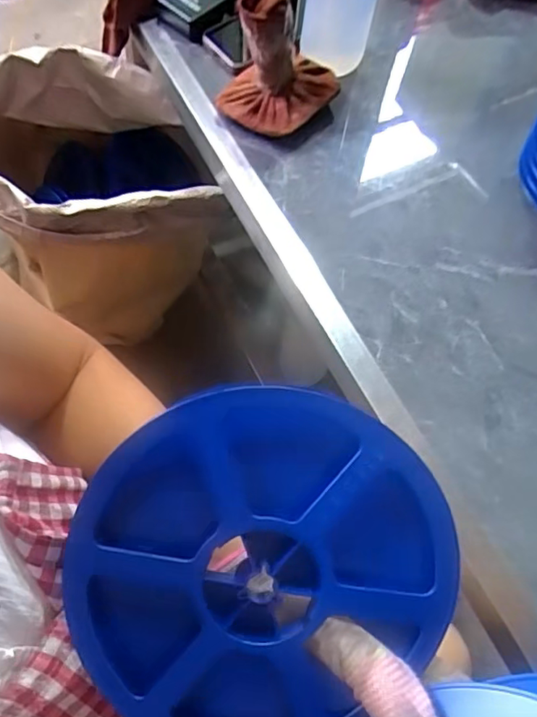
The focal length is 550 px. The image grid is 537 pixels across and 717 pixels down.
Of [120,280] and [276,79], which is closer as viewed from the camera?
[276,79]

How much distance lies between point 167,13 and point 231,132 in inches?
8.06

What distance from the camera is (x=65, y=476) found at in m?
0.275

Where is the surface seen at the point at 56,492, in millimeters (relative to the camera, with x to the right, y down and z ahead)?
(-111, 70, 262)

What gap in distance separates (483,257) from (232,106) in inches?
12.11

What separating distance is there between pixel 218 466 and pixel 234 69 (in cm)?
58.3

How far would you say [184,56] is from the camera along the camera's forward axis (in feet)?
2.389

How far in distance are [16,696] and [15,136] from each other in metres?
0.851

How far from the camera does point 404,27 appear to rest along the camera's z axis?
2.491 feet

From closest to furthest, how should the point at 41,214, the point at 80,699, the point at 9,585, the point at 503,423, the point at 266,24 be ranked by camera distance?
the point at 9,585
the point at 80,699
the point at 503,423
the point at 266,24
the point at 41,214

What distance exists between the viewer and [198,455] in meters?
0.234

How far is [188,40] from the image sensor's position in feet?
2.381

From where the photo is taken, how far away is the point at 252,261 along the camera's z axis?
1113 mm

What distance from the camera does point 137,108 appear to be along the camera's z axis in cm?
78.1

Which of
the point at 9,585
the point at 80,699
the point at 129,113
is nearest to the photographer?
the point at 9,585

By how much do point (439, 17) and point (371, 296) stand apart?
44.1cm

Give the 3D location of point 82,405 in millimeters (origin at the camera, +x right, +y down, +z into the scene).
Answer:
(-121, 33, 336)

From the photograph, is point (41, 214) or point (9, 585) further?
point (41, 214)

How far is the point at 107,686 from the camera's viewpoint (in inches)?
8.78

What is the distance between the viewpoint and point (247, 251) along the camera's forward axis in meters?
1.117

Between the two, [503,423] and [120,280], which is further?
[120,280]

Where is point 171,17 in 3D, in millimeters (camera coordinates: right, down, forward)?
(-127, -398, 735)

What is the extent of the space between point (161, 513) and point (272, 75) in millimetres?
521
